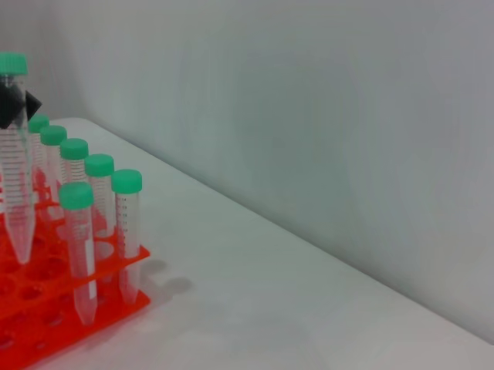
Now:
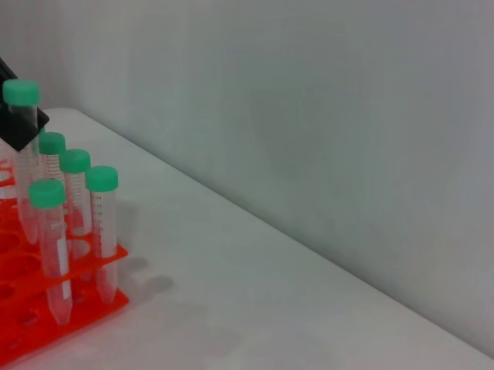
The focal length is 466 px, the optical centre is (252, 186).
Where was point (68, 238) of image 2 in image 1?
[94, 239]
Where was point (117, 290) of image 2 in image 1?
[139, 290]
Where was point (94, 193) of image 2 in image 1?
[120, 195]
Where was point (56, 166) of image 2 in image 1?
[80, 170]
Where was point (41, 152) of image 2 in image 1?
[63, 157]
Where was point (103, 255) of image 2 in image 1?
[127, 256]
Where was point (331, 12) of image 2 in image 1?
[342, 19]
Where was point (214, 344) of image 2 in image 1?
[234, 342]
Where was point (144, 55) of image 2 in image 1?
[155, 63]
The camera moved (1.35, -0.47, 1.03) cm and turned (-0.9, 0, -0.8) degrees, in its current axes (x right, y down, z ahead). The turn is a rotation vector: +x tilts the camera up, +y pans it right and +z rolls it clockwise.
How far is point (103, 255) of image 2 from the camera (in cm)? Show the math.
Same point in image 1: (127, 256)
Lens distortion: small
Corrected for the turn = (127, 256) rotated by (0.9, 0, 0.8) degrees = (126, 247)
Shift in x = 126 - 103 = 23 px
Pixels from centre = 126 - 252 = -126 px
Depth = (focal length * move right - pixels from centre * move ahead) / shift = (466 * 1.35 - (-126) * 1.03) / 23 = (629.1 - (-129.78)) / 23 = 758.88 / 23 = 33.0 cm
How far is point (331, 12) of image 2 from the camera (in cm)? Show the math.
Same point in image 1: (342, 19)
Lens distortion: small
Corrected for the turn = (342, 19) rotated by (0.9, 0, 0.8) degrees = (345, 12)
Shift in x = 345 - 331 = 14 px
Pixels from centre = 345 - 252 = 93 px
Depth = (focal length * move right - pixels from centre * move ahead) / shift = (466 * 1.35 - 93 * 1.03) / 14 = (629.1 - 95.79) / 14 = 533.31 / 14 = 38.1 cm
